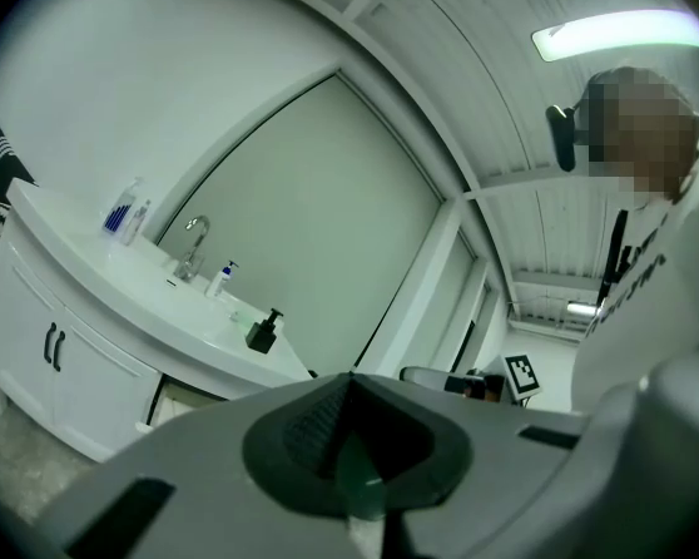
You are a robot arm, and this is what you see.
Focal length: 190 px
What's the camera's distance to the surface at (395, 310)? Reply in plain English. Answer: 1.5 meters, roughly.
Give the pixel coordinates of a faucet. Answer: (189, 263)
